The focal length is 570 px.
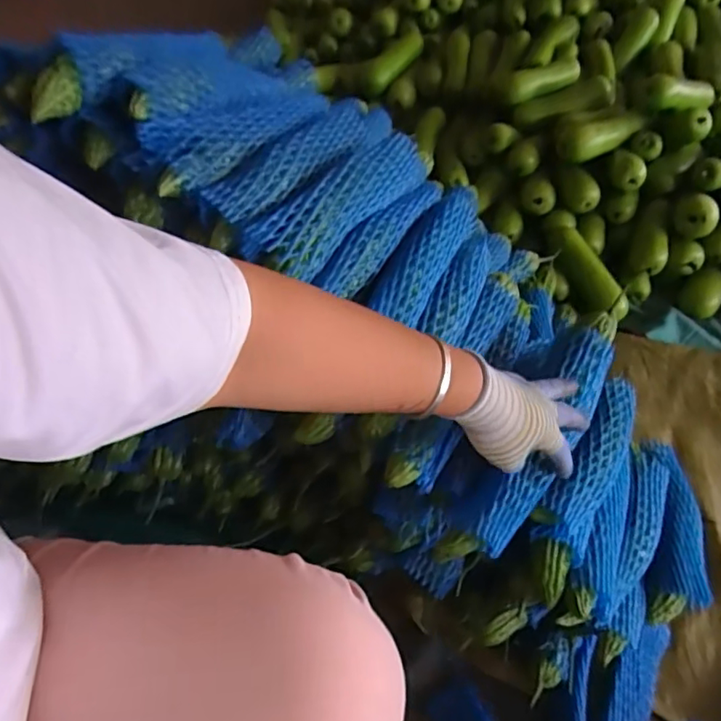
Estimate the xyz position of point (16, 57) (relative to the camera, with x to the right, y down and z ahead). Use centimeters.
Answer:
(-28.8, -25.4, 47.5)

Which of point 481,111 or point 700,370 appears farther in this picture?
point 481,111

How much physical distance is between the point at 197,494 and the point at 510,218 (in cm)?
77.1

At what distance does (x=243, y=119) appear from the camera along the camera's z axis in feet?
1.698

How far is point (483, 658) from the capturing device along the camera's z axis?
67.0cm

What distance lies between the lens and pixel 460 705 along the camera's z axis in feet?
2.074

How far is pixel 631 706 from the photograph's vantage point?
0.633 metres

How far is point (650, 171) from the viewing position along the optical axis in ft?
3.626

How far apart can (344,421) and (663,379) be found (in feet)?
2.163

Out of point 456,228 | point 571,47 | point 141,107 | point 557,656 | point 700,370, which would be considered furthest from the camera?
point 571,47

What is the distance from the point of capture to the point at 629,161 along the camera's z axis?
1041mm

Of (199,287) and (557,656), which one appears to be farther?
(557,656)

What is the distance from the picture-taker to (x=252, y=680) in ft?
0.945

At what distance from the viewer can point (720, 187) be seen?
3.447 ft

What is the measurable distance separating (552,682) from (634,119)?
0.977 metres

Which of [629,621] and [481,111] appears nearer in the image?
[629,621]

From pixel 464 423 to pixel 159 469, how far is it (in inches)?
17.97

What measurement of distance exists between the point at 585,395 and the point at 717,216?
2.240 feet

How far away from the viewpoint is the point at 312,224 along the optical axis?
0.477m

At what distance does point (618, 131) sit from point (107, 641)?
1.152 metres

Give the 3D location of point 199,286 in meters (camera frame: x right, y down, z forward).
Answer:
(-0.077, -0.035, 0.270)

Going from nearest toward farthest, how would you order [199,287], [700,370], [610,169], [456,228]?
[199,287], [456,228], [700,370], [610,169]

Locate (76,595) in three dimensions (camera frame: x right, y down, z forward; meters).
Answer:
(-0.173, 0.143, 0.346)
